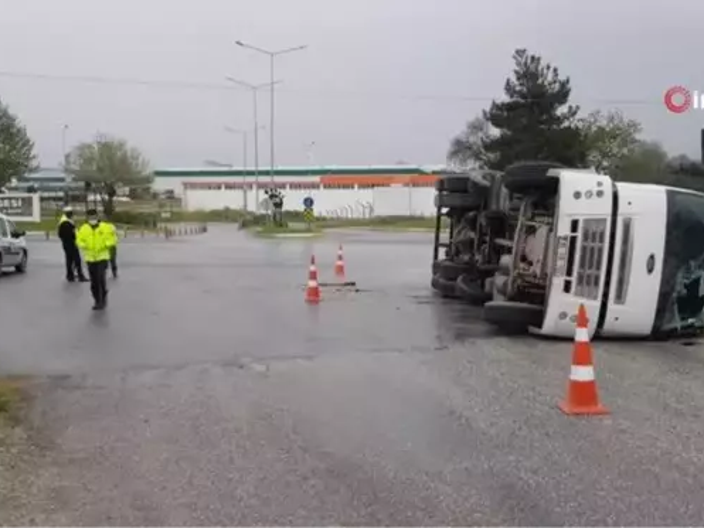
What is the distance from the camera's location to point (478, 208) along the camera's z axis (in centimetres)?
1688

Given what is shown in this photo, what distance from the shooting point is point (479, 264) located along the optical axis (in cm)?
1674

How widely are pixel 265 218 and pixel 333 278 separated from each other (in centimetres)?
5523

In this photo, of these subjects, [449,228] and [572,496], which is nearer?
[572,496]

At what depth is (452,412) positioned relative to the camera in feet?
26.3

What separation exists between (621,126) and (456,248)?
65350 millimetres

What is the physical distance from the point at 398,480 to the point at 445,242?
13.4 meters

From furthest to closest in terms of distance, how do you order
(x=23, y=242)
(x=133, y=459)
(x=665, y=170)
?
(x=665, y=170) → (x=23, y=242) → (x=133, y=459)

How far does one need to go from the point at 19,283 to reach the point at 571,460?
58.2ft

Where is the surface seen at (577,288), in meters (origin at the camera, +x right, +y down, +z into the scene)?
(2.73, 0.29, 12.08)

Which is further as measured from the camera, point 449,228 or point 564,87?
point 564,87

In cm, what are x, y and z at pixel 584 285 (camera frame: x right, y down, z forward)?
(282, 26, 1208)

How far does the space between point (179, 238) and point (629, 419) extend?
46931 mm

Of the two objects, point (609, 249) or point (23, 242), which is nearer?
point (609, 249)

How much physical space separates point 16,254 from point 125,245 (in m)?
17.5

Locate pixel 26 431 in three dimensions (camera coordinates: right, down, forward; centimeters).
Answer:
(-248, 127, 768)

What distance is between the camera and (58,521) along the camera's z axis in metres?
5.36

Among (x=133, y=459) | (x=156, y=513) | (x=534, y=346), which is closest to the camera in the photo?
(x=156, y=513)

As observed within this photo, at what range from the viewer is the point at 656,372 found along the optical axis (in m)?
9.95

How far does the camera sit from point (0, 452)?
6.92 metres

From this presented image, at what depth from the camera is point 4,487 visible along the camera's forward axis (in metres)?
6.04

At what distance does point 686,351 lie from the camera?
38.0 feet

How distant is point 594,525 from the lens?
16.9ft
